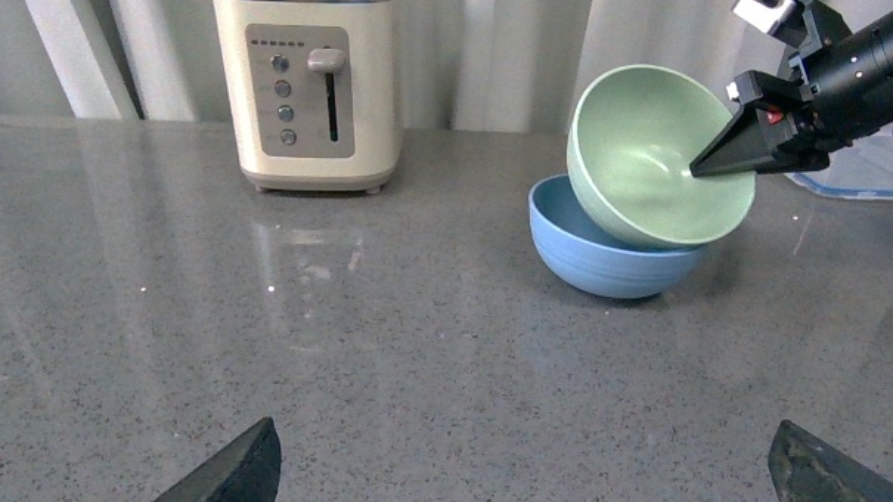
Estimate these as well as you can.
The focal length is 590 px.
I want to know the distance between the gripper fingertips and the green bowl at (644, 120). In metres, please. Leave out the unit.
0.406

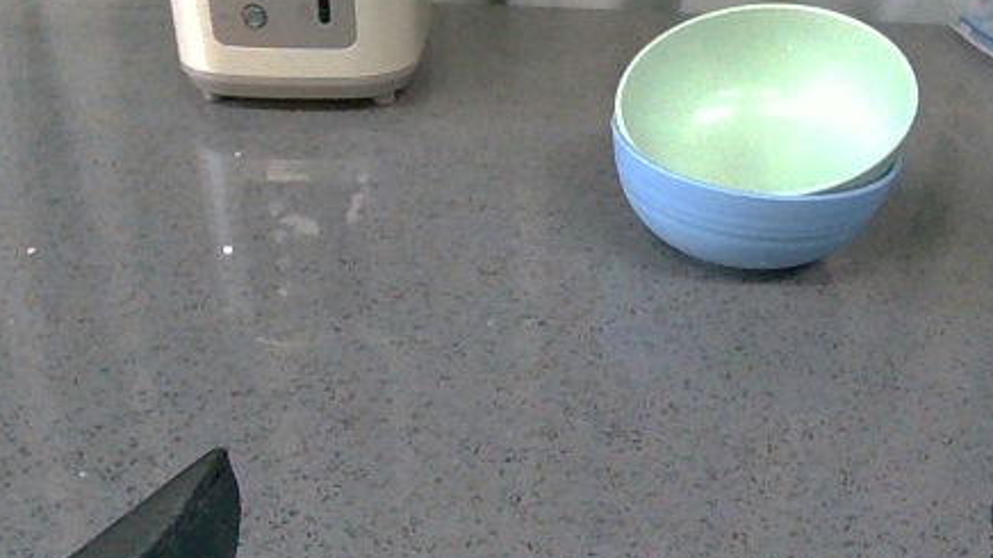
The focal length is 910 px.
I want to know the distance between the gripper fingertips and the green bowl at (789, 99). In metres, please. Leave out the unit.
0.392

